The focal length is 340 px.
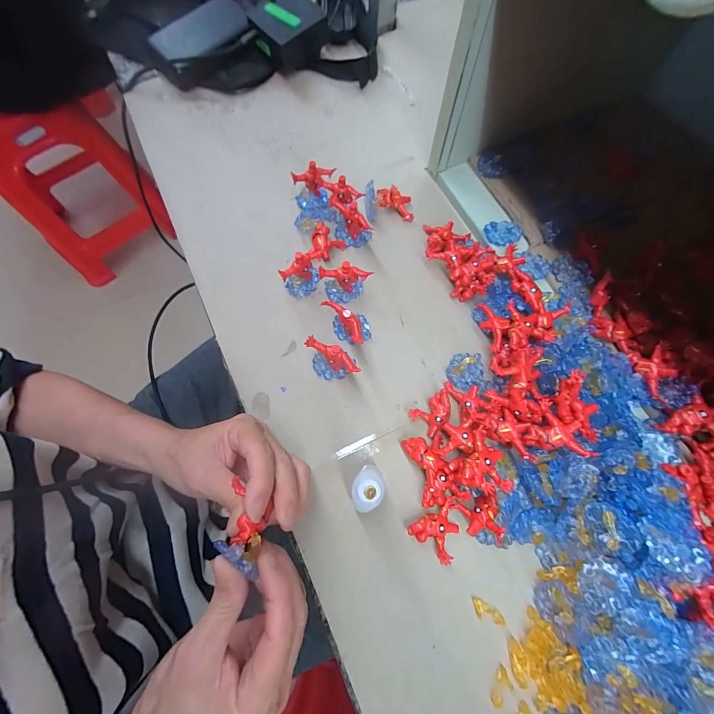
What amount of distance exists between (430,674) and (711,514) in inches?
9.24

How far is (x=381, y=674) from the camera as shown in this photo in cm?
24.8

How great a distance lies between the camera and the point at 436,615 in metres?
0.259

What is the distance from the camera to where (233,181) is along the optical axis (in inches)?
16.00

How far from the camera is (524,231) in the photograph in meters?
0.357

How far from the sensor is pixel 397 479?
29.3 centimetres

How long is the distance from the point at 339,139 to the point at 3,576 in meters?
0.493

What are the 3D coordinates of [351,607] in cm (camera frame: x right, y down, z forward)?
(-0.4, 19.3, 26.3)

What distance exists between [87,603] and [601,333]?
0.447 meters

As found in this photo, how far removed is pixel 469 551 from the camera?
0.271m

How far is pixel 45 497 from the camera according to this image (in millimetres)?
223

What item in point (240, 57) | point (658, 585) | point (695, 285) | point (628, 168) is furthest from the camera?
point (240, 57)

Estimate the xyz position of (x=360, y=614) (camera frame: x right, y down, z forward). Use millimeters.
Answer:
(3, 198, 261)

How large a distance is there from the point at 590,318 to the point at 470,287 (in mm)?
114

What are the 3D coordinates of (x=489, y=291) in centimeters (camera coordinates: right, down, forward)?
(13.2, -6.6, 33.9)

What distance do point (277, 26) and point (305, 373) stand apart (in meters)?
0.439

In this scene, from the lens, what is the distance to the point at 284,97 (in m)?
0.443

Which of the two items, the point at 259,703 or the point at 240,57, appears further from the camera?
the point at 240,57

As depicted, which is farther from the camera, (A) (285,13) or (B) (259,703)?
(A) (285,13)

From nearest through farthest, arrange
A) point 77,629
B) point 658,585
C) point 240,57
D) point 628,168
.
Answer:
point 77,629, point 658,585, point 628,168, point 240,57

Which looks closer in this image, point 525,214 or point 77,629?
point 77,629

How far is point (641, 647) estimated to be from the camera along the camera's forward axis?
0.225 metres

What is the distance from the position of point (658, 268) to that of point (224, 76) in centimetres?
55.6
